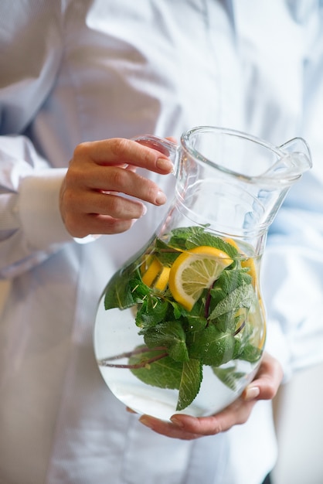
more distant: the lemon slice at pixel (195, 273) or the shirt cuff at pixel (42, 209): the shirt cuff
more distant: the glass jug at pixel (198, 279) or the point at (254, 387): the point at (254, 387)
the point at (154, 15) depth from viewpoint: 0.82 m
